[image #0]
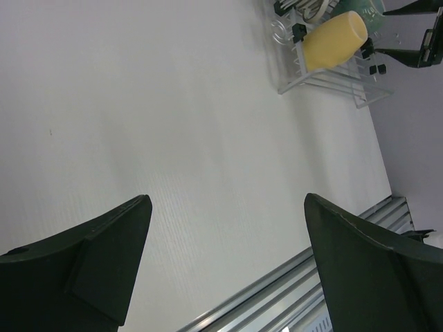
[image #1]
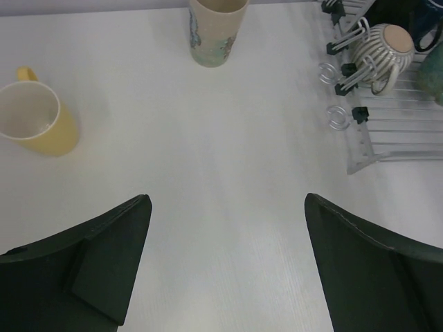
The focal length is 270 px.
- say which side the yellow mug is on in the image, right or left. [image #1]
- left
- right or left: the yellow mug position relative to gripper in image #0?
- right
